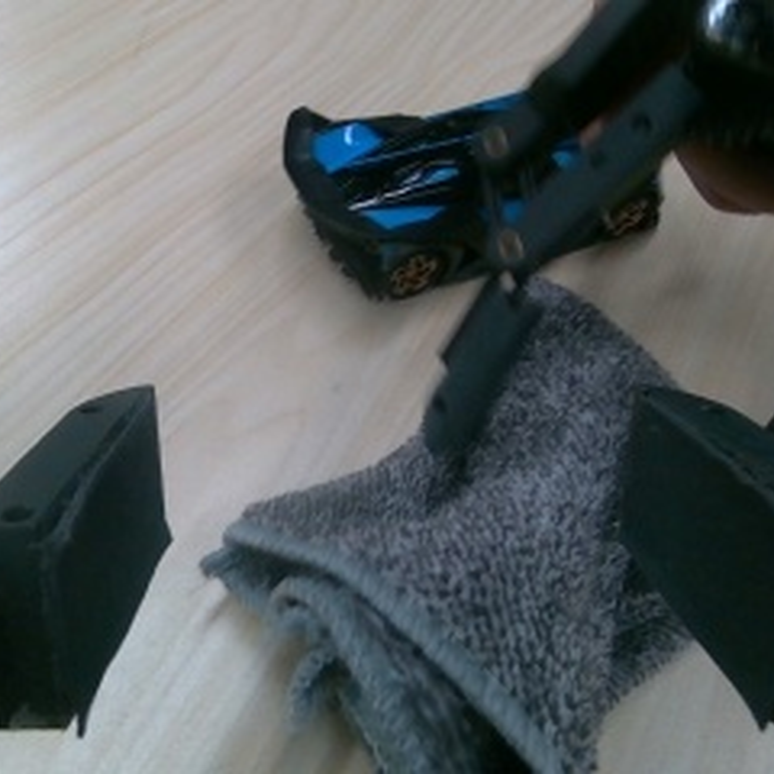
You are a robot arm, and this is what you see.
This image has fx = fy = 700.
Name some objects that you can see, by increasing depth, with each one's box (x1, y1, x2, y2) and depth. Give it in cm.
- gray cloth: [203, 281, 687, 771]; 14.2 cm
- blue black toy car: [284, 94, 661, 300]; 22.7 cm

